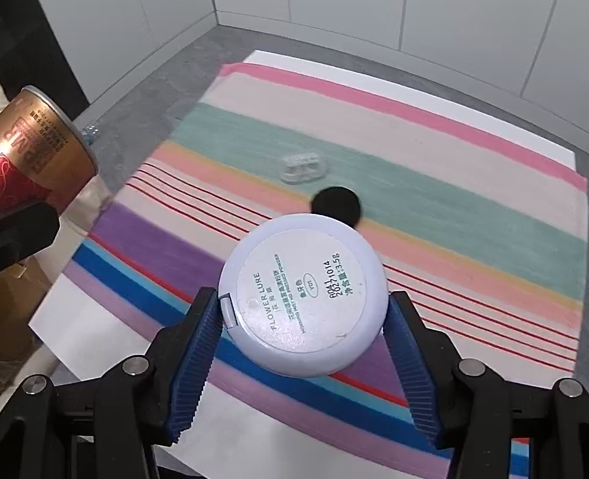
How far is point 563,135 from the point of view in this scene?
0.974m

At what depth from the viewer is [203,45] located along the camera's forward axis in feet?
4.511

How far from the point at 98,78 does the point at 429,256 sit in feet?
4.293

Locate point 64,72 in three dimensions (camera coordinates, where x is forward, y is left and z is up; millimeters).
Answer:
(957, 810, 559)

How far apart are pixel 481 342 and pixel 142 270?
1.153ft

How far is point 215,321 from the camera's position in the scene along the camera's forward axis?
0.116 m

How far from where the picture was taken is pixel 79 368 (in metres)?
0.310

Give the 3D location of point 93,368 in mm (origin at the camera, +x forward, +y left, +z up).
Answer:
(310, 205, -138)

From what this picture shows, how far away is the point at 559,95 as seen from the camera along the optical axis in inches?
34.23

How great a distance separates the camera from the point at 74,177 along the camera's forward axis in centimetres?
12.5

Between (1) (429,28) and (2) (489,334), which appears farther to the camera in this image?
(1) (429,28)

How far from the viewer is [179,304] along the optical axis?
1.117ft

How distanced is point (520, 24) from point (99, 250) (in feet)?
3.903

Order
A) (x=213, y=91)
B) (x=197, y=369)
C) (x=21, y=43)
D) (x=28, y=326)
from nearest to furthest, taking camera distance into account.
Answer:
1. (x=197, y=369)
2. (x=28, y=326)
3. (x=213, y=91)
4. (x=21, y=43)

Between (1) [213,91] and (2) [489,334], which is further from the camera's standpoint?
(1) [213,91]

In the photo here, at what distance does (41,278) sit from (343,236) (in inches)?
16.98

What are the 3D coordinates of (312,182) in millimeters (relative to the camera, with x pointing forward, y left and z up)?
(400, -20, 65)

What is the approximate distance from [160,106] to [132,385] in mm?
1314

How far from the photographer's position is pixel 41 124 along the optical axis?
0.108 m

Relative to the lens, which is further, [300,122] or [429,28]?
[429,28]

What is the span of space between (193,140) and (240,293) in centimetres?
37.6

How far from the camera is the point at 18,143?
0.103 metres

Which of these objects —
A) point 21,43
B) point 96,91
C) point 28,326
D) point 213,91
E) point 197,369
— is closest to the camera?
point 197,369
